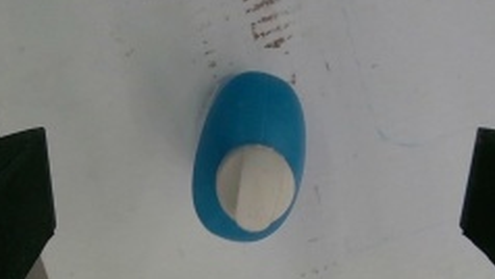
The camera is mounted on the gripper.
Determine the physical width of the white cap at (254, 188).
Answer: 1.3 inches
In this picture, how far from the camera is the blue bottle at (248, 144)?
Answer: 7.5 inches
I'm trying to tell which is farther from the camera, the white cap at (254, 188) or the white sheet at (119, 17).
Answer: The white sheet
